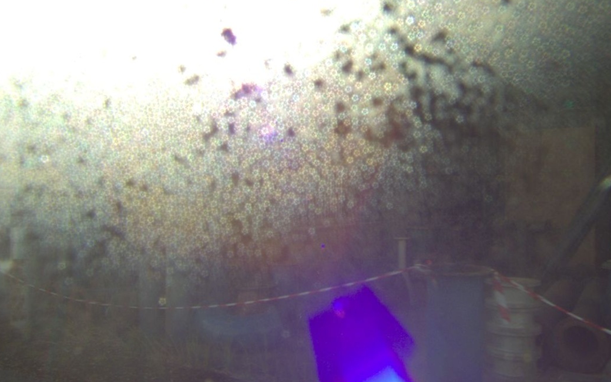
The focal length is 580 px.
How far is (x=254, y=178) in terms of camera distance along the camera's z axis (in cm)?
1568

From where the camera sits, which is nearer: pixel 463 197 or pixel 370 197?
pixel 463 197

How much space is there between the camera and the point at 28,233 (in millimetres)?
6404

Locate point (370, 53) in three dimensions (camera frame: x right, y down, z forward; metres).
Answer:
(1.53, -3.13, 13.63)

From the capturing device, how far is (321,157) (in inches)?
823

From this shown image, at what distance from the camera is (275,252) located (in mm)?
6630

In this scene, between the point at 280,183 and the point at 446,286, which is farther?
the point at 280,183

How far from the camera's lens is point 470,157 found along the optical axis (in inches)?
719

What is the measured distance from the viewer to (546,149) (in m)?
11.1

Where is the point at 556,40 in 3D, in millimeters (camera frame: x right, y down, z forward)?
(5062, -2926, 11716)

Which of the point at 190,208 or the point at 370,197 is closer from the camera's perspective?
the point at 190,208

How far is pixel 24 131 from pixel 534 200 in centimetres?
938

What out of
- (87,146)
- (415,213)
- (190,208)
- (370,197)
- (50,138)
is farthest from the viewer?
(370,197)

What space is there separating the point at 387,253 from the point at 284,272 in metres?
3.79

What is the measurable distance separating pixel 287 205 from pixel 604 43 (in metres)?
9.26

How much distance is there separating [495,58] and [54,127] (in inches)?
379

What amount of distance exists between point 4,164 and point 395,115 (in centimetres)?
1267

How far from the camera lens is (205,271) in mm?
6097

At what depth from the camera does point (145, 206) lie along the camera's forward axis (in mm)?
9154

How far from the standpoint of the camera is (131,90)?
58.3ft

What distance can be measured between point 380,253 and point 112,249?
4.27 metres

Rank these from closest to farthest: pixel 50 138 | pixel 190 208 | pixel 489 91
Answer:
1. pixel 190 208
2. pixel 50 138
3. pixel 489 91

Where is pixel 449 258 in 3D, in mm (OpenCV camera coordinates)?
(2266, 1018, 9128)
